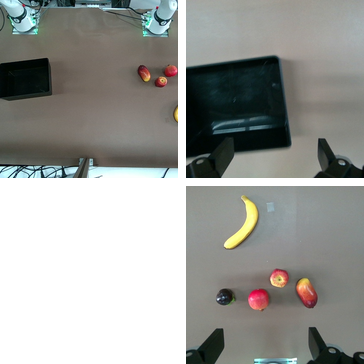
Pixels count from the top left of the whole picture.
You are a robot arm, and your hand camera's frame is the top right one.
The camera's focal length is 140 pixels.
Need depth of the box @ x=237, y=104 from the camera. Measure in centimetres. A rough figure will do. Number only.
45
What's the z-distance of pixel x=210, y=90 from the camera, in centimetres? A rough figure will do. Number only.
44
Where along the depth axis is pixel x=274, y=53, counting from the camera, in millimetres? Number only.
408
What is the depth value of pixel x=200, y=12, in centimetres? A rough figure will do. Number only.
39
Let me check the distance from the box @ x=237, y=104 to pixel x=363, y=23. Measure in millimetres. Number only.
428
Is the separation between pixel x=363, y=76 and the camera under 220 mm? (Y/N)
N
